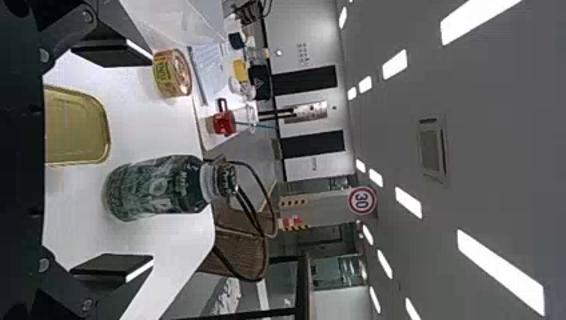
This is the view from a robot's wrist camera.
Operator: the green bottle how wide
(Unit: mm) Answer in a sentence.
Robot: The width of the green bottle is 65 millimetres.
Operator: how big is the green bottle lengthwise
(Unit: mm) Answer in a sentence.
Robot: The estimated length of the green bottle is 137 millimetres.
